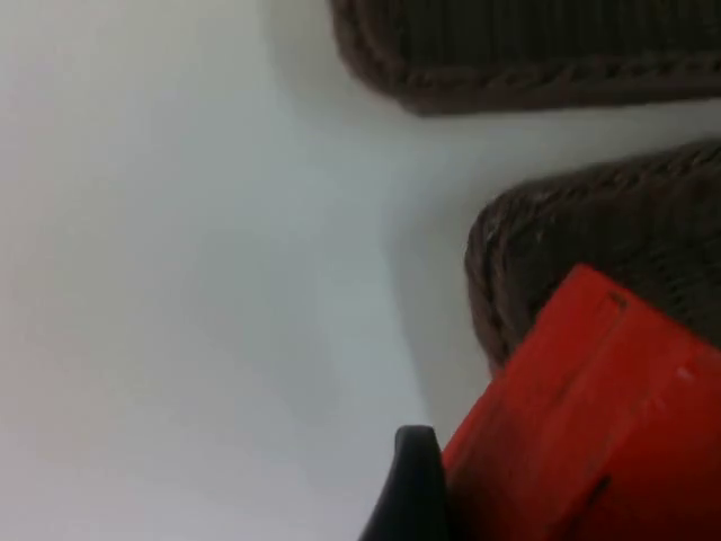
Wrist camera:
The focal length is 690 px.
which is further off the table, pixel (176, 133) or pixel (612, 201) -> Pixel (612, 201).
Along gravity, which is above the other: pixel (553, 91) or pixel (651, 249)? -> Pixel (553, 91).
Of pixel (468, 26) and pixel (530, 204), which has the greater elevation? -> Pixel (530, 204).
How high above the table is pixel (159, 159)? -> Roughly 0.0 inches.
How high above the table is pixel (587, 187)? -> Roughly 2.4 inches.
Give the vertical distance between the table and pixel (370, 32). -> Roughly 2.9 inches.
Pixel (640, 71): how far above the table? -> Roughly 2.8 inches.
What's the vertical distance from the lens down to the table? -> Roughly 13.1 inches.
